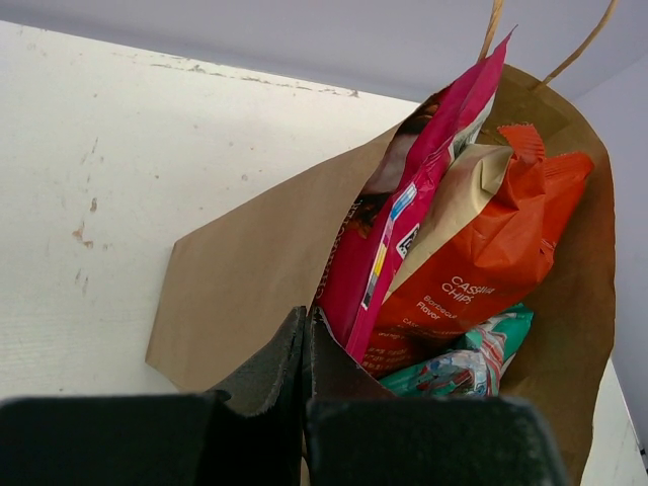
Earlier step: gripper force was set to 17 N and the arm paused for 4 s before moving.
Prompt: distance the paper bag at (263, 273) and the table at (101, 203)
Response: About 11.0 inches apart.

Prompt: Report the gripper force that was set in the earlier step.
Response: The gripper force was set to 17 N.

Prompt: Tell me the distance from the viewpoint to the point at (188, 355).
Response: It's roughly 10.6 inches from the lens.

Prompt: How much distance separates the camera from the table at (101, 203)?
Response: About 15.3 inches from the camera.

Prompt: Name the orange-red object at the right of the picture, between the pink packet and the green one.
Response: It is a packet of cassava chips.

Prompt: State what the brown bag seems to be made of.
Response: Brown paper.

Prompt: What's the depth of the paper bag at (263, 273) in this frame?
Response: It's roughly 7.7 inches from the lens.

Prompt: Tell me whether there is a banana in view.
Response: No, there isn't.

